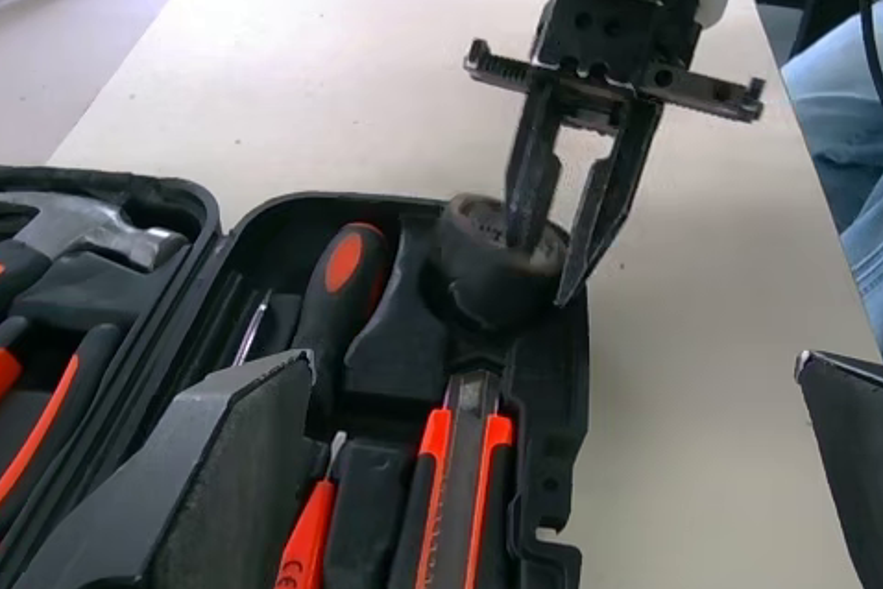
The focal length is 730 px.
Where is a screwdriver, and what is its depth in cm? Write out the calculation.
Position in the image: (346, 285)
Endpoints: (304, 302), (363, 327)
Size in pixels = √((363 - 304)² + (327 - 302)²) = 64 px
Actual size ≈ 2.4 cm
Depth = focal length × actual size / size in pixels = 730 × 2.4 / 64 = 27.4 cm
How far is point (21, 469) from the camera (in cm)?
21.8
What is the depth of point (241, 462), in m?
0.08
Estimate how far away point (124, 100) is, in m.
0.40
